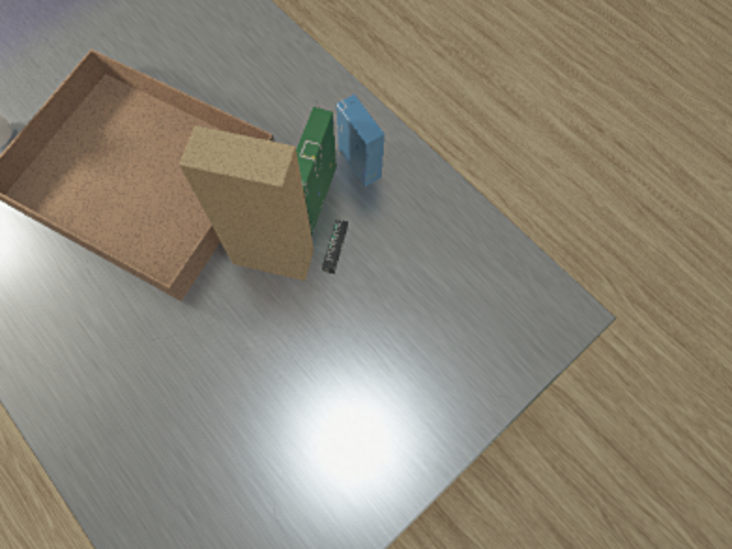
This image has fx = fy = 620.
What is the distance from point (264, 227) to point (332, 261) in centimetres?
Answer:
13.7
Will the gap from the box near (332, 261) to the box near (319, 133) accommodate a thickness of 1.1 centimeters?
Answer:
Yes.
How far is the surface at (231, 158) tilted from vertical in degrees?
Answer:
90
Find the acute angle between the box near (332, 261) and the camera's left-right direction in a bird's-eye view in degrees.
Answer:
76
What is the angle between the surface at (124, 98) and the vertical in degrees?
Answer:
90
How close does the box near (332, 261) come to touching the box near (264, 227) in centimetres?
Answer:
1.7
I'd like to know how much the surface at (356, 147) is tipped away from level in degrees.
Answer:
89
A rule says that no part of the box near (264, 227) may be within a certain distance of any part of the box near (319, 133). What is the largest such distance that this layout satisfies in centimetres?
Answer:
1.8
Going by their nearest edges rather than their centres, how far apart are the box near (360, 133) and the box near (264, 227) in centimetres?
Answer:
10.3
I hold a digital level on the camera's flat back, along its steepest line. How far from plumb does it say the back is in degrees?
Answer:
71
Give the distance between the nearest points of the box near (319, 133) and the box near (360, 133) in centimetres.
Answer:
1.5
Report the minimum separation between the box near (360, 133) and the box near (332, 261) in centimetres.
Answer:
5.7
